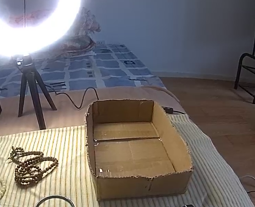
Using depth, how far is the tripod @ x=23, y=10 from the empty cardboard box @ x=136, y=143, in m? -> 0.412 metres
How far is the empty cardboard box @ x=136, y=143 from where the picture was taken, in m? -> 0.468 metres
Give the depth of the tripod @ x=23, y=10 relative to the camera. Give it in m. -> 0.425 metres
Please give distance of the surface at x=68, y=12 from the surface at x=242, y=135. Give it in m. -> 1.168 metres
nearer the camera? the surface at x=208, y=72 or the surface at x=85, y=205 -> The surface at x=85, y=205
